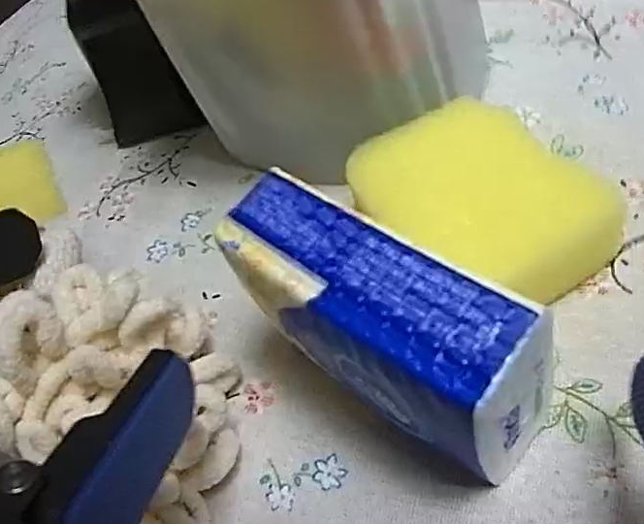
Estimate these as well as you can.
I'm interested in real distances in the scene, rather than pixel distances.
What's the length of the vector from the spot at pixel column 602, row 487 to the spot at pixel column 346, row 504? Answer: 61 mm.
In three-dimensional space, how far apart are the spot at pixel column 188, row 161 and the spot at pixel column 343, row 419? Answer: 132 mm.
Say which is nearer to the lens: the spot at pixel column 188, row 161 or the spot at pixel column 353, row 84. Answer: The spot at pixel column 353, row 84.
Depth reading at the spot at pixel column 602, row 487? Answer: 120 mm.
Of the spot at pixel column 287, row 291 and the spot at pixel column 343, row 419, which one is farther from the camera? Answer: The spot at pixel column 343, row 419.
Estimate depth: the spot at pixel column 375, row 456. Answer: 144 mm.
